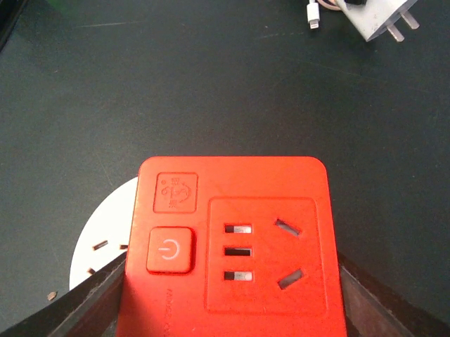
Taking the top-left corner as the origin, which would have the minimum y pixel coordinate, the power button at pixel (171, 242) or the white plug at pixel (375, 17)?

the white plug

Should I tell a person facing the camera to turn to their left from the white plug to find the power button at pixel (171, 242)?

no

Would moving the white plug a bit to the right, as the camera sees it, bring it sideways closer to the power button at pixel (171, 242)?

no

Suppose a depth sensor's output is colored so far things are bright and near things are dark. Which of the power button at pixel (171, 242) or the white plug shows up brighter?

the white plug

